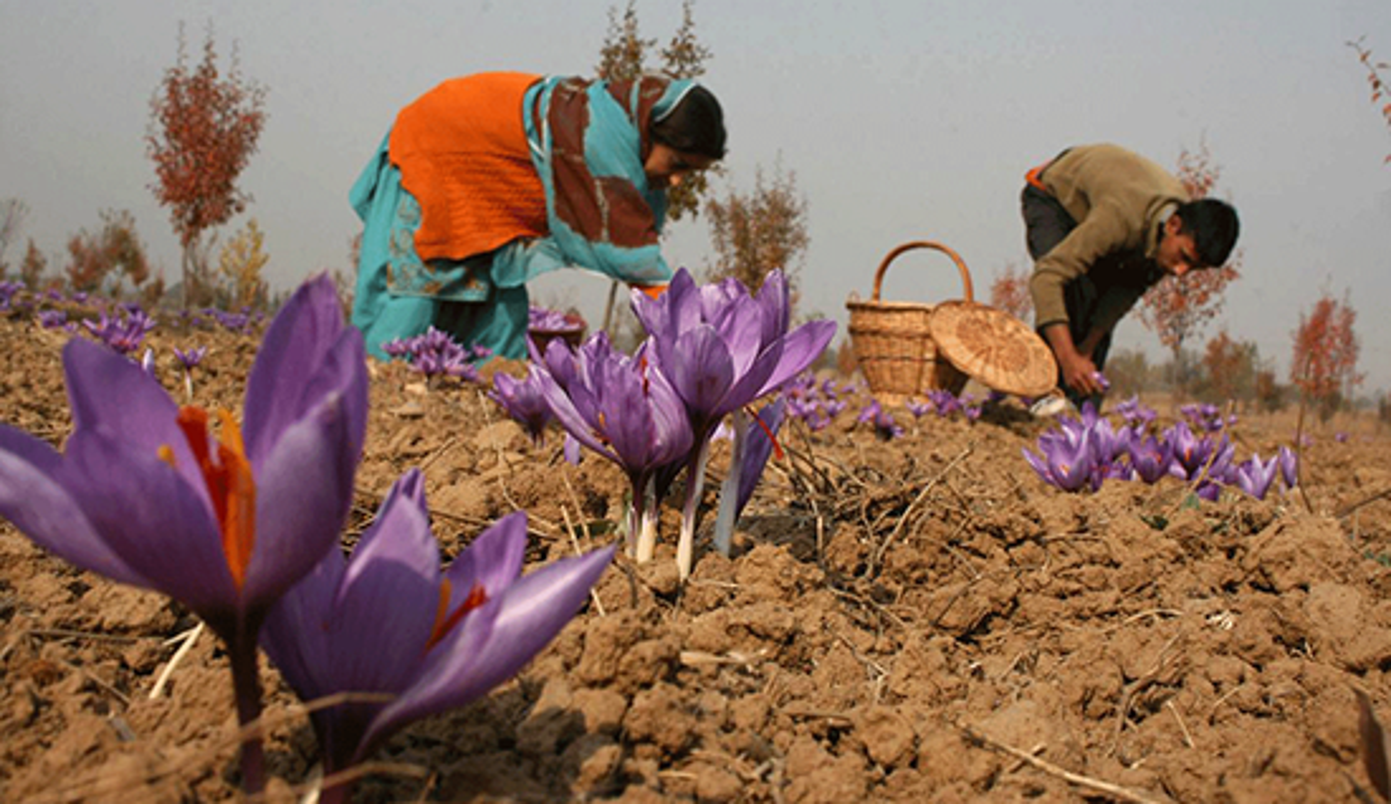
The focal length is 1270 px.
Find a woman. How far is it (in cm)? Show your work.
Pixel: (519, 198)
Edge pixels: (357, 276), (716, 102)
Size in the image = √((716 − 357)² + (276 − 102)²) = 399 px
Real size ≈ 101.4 cm
Distance from the camera = focal length × real size ÷ size in the image = 1270 × 101.4 ÷ 399 = 322.8 cm
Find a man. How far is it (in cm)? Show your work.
Pixel: (1109, 249)
Edge pixels: (1058, 377), (1154, 163)
Size in the image = √((1154 − 1058)² + (377 − 163)²) = 235 px
Real size ≈ 65.0 cm
Distance from the camera = focal length × real size ÷ size in the image = 1270 × 65.0 ÷ 235 = 351.3 cm
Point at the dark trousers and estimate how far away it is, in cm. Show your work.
Pixel: (1078, 289)
Edge pixels: (1033, 185), (1098, 408)
Size in the image = √((1098 − 1033)² + (408 − 185)²) = 232 px
Real size ≈ 71.1 cm
Distance from the camera = focal length × real size ÷ size in the image = 1270 × 71.1 ÷ 232 = 389.2 cm
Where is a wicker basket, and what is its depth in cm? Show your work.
Pixel: (901, 337)
Edge pixels: (901, 400), (906, 243)
Size in the image = √((906 − 901)² + (400 − 243)²) = 157 px
Real size ≈ 45.7 cm
Distance from the camera = focal length × real size ÷ size in the image = 1270 × 45.7 ÷ 157 = 369.7 cm
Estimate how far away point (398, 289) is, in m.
3.285
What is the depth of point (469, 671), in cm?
107.2
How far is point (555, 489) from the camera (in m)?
1.438
